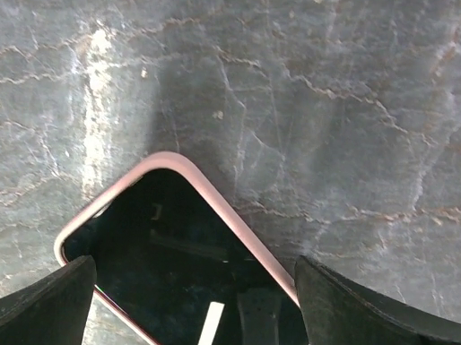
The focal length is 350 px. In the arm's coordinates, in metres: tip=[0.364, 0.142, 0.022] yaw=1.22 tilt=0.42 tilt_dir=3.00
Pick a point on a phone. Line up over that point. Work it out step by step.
Phone: pixel (187, 276)
Spot straight below the gripper: (195, 259)
Offset right in the picture ≈ -0.004 m
Offset up in the picture ≈ -0.010 m
Picture right, in the arm's axes = (cos(yaw), sin(yaw)) = (cos(1.22), sin(1.22)) = (0.344, 0.939)
Picture up, in the arm's axes = (-sin(yaw), cos(yaw)) = (-0.939, 0.344)
Move = offset right × picture right + offset up × picture up = -0.004 × (0.344, 0.939) + (-0.010) × (-0.939, 0.344) = (0.008, -0.007) m
Target = tip + move = (0.364, 0.142) + (0.008, -0.007) = (0.372, 0.135) m
Distance to move = √(0.008² + (-0.007)²) = 0.011 m
Lined up already (within 0.02 m)? 0.011 < 0.02, so yes
